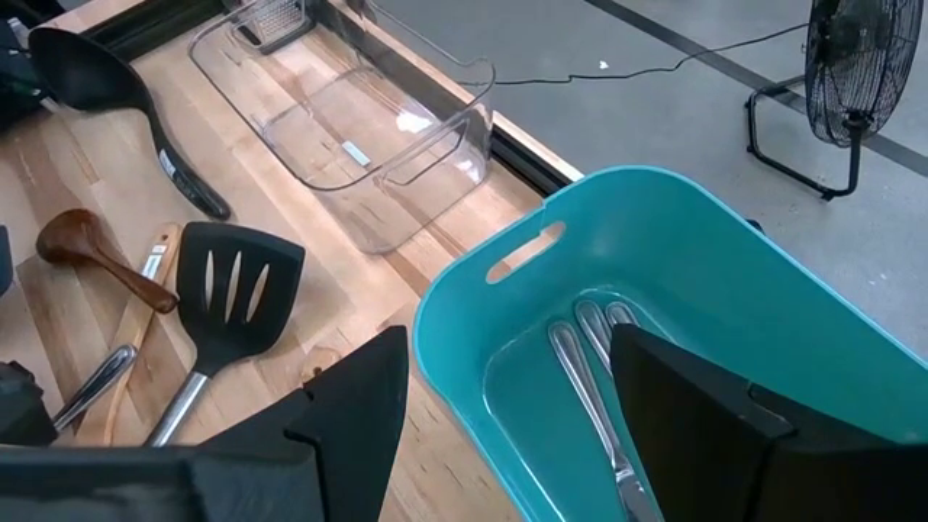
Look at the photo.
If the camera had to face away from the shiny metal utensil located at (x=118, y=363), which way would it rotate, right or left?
right
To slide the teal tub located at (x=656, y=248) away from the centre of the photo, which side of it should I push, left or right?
left
